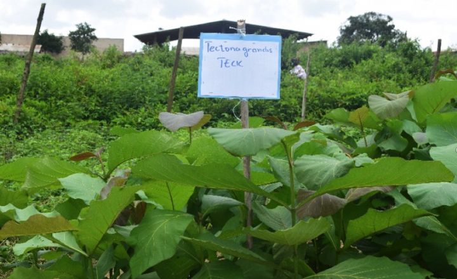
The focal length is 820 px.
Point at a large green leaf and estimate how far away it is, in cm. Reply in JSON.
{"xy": [393, 177], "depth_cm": 265.4}
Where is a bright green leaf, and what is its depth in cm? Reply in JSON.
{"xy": [195, 175], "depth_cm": 269.1}
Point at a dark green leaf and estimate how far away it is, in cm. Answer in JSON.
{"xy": [248, 139], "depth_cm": 256.8}
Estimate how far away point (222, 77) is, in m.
3.92
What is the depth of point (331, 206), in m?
2.80
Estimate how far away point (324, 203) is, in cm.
279.8
